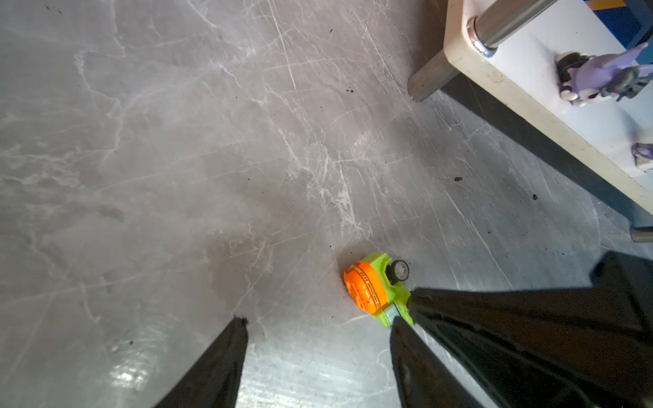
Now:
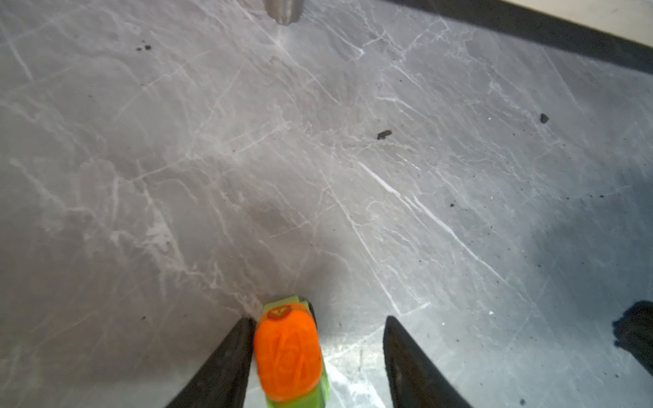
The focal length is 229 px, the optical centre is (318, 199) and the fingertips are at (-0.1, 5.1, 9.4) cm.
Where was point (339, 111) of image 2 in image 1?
[437, 157]
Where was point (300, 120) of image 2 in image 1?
[418, 156]
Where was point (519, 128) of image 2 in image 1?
[523, 198]
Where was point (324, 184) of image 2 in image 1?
[427, 197]
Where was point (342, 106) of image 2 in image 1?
[439, 156]
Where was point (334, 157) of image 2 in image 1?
[433, 183]
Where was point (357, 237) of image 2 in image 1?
[441, 235]
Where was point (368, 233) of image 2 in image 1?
[447, 234]
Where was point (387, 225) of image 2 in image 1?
[456, 233]
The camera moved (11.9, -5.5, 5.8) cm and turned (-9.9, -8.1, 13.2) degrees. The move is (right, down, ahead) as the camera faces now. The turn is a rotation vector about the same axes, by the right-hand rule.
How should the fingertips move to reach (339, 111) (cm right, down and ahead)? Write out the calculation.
Match in image 1: (437, 157)
Lens distortion: small
Corrected for the turn = (437, 157) rotated by (9.9, 8.1, -13.2) degrees = (471, 74)
Disparity in x = 471 - 339 = 132 px
Pixels from centre = 471 - 318 = 153 px
Depth = (focal length × move right - pixels from centre × move ahead) / disparity = (229 × 11.9 - 153 × 5.8) / 132 = (2725.1 - 887.4) / 132 = 1837.7 / 132 = 13.9 cm
Right of the camera ≈ 1.3 cm
Down from the camera ≈ -5.0 cm
From the fingertips = (right, down, depth) - fingertips = (1.3, -5.0, 13.9) - (-0.1, 5.1, 9.4) = (1.4, -10.1, 4.5) cm
Between the fingers? no
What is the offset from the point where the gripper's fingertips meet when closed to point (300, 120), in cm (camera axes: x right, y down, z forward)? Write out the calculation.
Match in image 1: (418, 156)
Lens distortion: small
Corrected for the turn = (418, 156) rotated by (9.9, 8.1, -13.2) degrees = (447, 79)
Disparity in x = 447 - 300 = 147 px
Pixels from centre = 447 - 318 = 129 px
Depth = (focal length × move right - pixels from centre × move ahead) / disparity = (229 × 11.9 - 129 × 5.8) / 147 = (2725.1 - 748.2) / 147 = 1976.9 / 147 = 13.4 cm
Right of the camera ≈ -1.1 cm
Down from the camera ≈ -4.4 cm
From the fingertips = (right, down, depth) - fingertips = (-1.1, -4.4, 13.4) - (-0.1, 5.1, 9.4) = (-1.0, -9.5, 4.0) cm
Between the fingers? no
